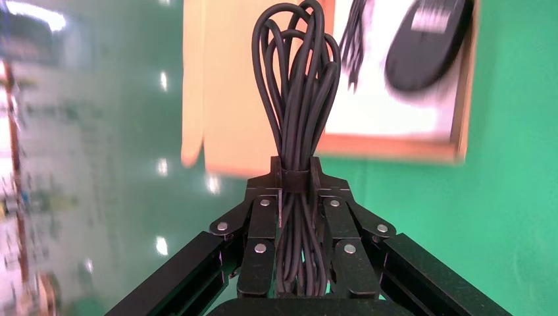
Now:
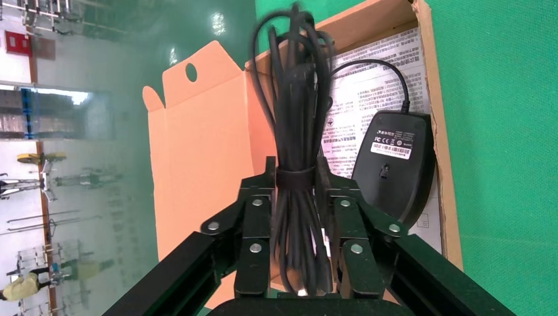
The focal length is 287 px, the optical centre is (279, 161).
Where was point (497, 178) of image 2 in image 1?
[512, 50]
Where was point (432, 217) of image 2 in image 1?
[451, 88]
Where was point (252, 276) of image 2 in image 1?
on the gripper
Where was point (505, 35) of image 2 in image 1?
out of view
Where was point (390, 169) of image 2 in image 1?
[425, 43]
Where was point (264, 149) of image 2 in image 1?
hidden
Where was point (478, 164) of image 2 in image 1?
[499, 40]
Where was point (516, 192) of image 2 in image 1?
[525, 61]
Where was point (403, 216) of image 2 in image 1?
[431, 80]
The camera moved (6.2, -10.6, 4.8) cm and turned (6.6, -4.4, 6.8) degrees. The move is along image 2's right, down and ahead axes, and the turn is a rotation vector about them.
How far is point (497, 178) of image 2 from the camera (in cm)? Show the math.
Same point in image 1: (512, 50)
Lens distortion: small
With the camera's turn undone = (512, 50) rotated by (-6.6, 4.4, -6.8) degrees = (526, 52)
Shift in y = 52 - 178 = -126 px
Pixels from centre = 52 - 161 = -109 px
Depth = (focal length × move down - pixels from centre × move ahead) / shift = (287 × (-10.6) - (-109) × 4.8) / (-126) = (-3042.2 - (-523.2)) / (-126) = -2519 / (-126) = 20.0 cm
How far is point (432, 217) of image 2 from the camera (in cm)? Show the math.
Same point in image 1: (451, 88)
Lens distortion: small
With the camera's turn undone = (451, 88) rotated by (-6.6, 4.4, -6.8) degrees = (469, 98)
Shift in y = 98 - 217 = -119 px
Pixels from centre = 98 - 161 = -63 px
Depth = (focal length × move down - pixels from centre × move ahead) / shift = (287 × (-10.6) - (-63) × 4.8) / (-119) = (-3042.2 - (-302.4)) / (-119) = -2739.8 / (-119) = 23.0 cm
